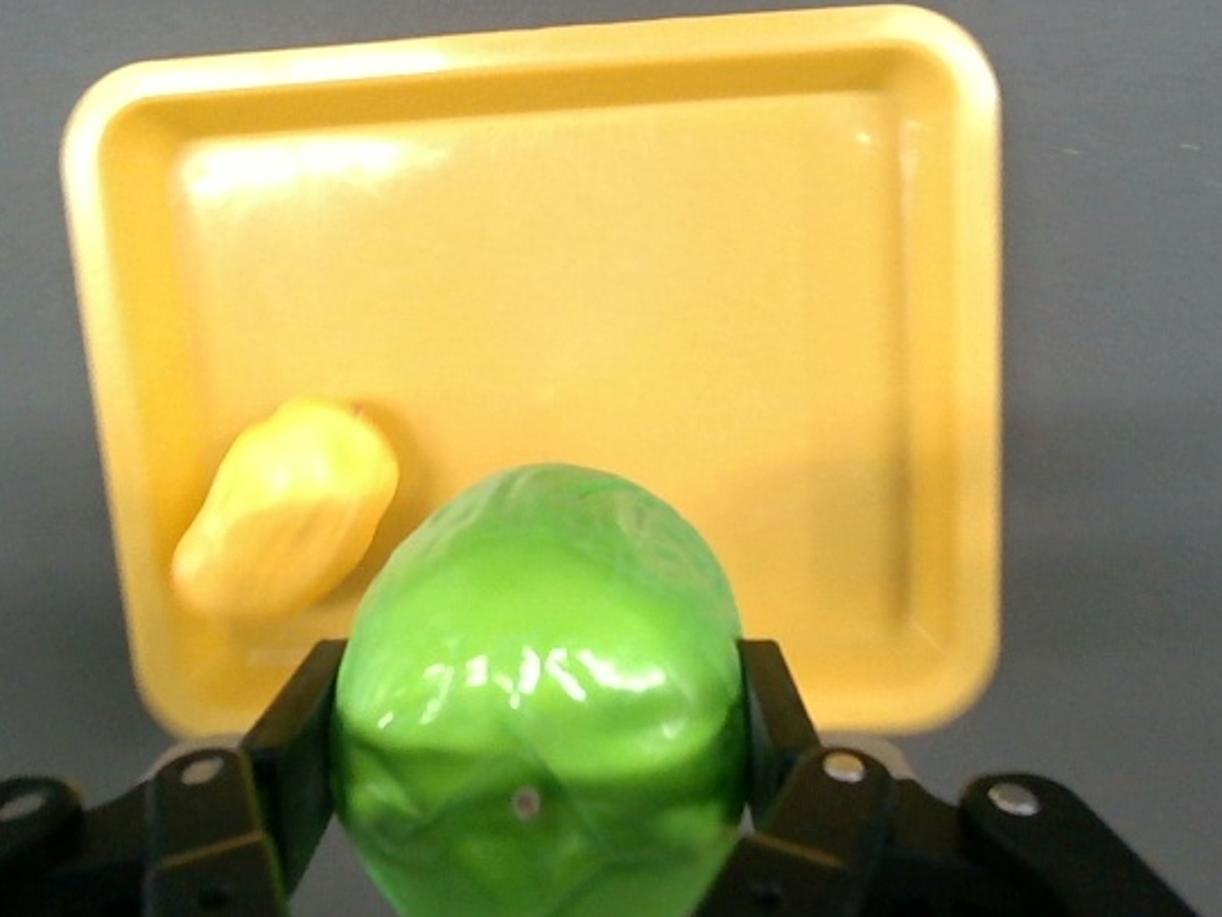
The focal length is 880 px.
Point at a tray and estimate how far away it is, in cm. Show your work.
Position in the image: (678, 254)
Opposite edges: (90, 376), (996, 368)
Size in the image = sqrt((996 - 90)^2 + (376 - 368)^2) = 906 px
Real size: about 32.9 cm
Distance = focal length * real size / size in the image = 880 * 32.9 / 906 = 32.0 cm
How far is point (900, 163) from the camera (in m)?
0.327
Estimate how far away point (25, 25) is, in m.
0.333
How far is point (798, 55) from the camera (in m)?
0.303
